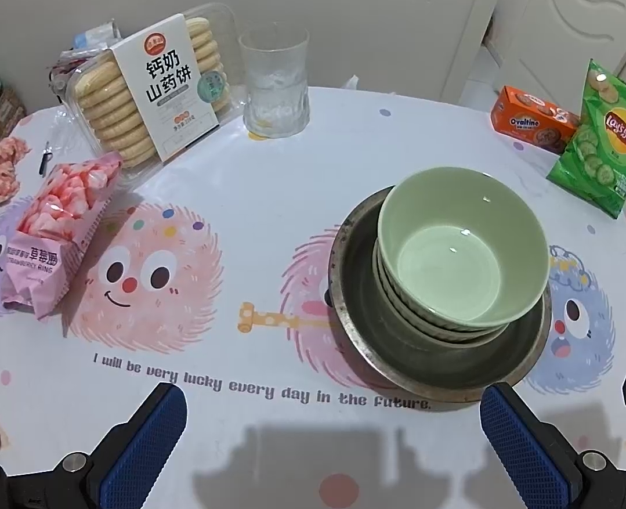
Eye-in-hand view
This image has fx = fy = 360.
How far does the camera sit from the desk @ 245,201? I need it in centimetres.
35.7 cm
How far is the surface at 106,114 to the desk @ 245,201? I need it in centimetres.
18.2 cm
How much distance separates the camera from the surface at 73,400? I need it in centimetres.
25.0 cm
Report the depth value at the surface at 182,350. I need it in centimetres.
28.0 cm
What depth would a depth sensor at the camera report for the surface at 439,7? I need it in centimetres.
78.8 cm
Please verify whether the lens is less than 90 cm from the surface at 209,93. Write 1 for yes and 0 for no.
1
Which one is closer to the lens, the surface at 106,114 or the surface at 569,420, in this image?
the surface at 569,420
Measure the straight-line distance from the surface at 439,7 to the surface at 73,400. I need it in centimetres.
113.9 cm
